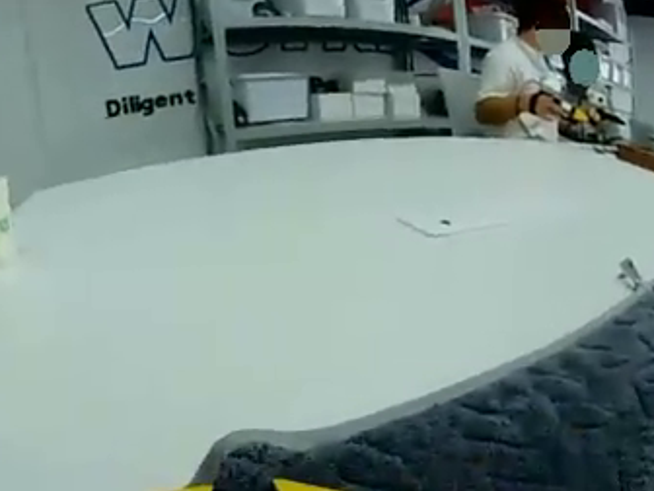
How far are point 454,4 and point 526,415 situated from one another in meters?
2.660

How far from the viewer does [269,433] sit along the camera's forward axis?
0.455 ft

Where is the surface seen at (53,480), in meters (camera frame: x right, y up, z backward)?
(-0.095, -0.083, -0.105)

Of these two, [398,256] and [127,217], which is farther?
[127,217]

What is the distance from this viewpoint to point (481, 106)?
143.6 cm

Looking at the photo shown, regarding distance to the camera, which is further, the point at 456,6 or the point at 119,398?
the point at 456,6

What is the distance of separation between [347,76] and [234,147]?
1180mm

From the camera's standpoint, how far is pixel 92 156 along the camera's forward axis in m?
2.077

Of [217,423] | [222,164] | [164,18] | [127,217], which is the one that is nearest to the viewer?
[217,423]

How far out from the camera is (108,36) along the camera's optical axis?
1.918 m

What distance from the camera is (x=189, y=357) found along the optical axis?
182mm

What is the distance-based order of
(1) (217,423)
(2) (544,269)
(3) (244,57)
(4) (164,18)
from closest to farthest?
(1) (217,423)
(2) (544,269)
(4) (164,18)
(3) (244,57)

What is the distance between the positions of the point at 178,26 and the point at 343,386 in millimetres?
2522

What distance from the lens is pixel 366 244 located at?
317 millimetres

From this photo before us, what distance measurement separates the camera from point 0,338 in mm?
191

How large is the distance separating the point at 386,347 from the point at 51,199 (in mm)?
626

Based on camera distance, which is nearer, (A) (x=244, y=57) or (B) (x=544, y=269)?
(B) (x=544, y=269)

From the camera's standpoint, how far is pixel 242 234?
0.346 m

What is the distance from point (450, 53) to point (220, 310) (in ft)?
10.923

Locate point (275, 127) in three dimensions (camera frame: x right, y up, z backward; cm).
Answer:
(-24.6, 61.2, -206.8)

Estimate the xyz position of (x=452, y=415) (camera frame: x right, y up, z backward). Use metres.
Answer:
(0.044, -0.053, -0.123)

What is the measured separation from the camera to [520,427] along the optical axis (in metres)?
0.115

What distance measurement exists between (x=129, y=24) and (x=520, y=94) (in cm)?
204.4
